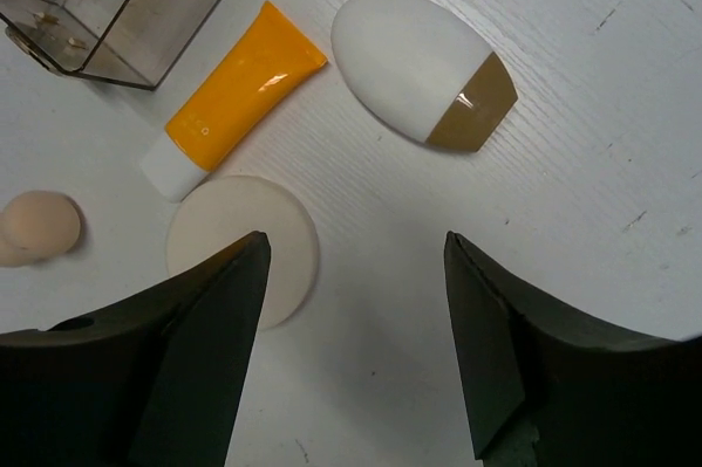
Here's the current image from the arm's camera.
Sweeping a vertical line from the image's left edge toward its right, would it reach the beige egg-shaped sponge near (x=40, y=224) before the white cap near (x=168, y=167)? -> yes
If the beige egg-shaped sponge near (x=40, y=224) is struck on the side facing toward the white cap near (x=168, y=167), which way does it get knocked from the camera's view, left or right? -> left
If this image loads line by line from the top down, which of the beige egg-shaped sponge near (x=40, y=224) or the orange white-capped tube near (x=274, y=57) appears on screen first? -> the orange white-capped tube
